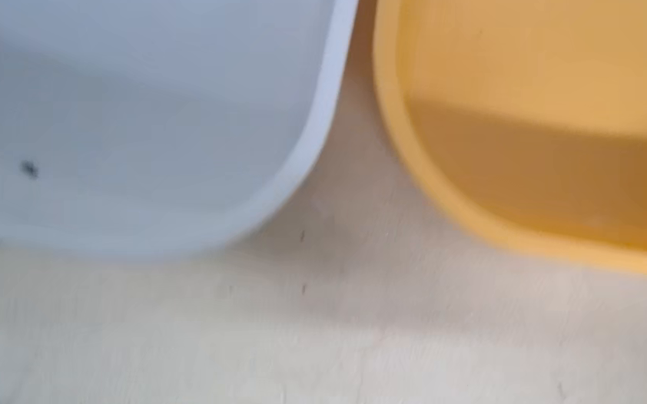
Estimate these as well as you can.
<question>If you stretched a string from the surface at (257,267) straight to the surface at (450,67), how long would it be in cm? Tell me briefly.</question>
<answer>Looks like 10.2 cm.</answer>
<question>depth from camera for the surface at (259,275)
Answer in cm. Tell me briefly.</question>
<answer>Its depth is about 20.1 cm.</answer>
<question>What's the distance to the surface at (32,389) from the camera position in cm? Tell me briefly.</question>
<answer>Looks like 20.3 cm.</answer>
<question>I need to know: is the surface at (450,67) over 50 cm from the camera? Write 1 for yes and 0 for no.</question>
<answer>0</answer>
<question>How far apart, point to point, are the surface at (576,364) and the surface at (259,275) in cm? Tell me briefly.</question>
<answer>~12.9 cm</answer>
<question>camera to the surface at (156,92) distance pls
Answer in cm. Tell me briefly.</question>
<answer>It's 20.8 cm away.</answer>
<question>What's the distance from my viewpoint to the surface at (519,319) in cm? Tell me briefly.</question>
<answer>Its depth is about 19.1 cm.</answer>
